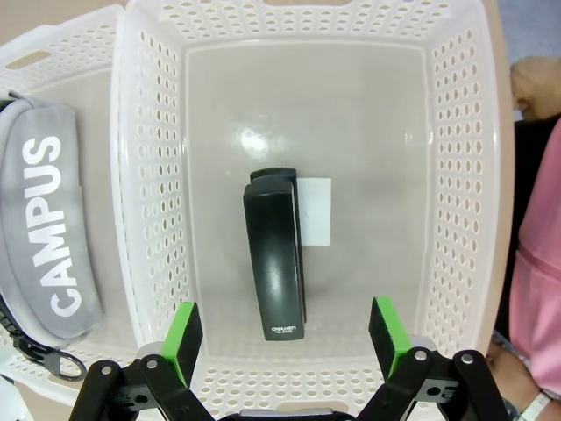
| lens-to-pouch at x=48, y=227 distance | 8.2in |
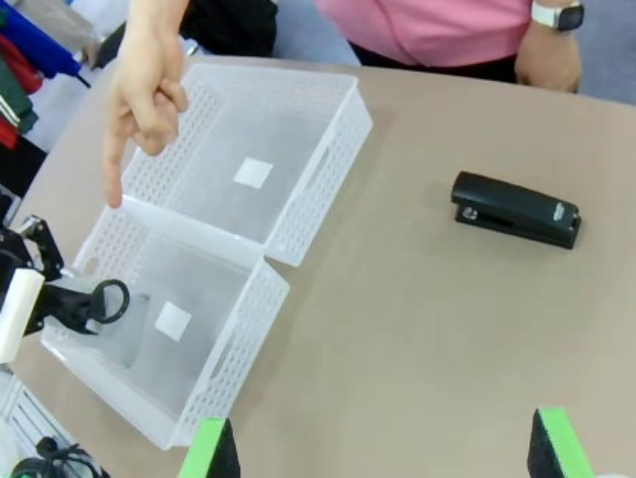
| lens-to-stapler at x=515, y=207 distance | 17.9in |
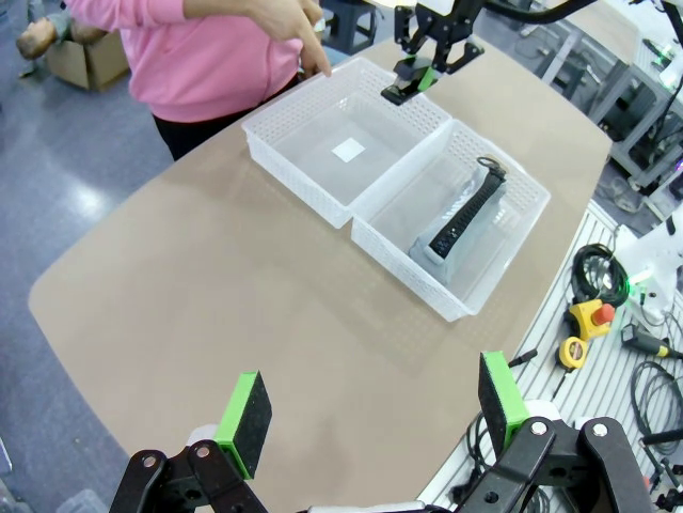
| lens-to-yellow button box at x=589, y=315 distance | 26.7in |
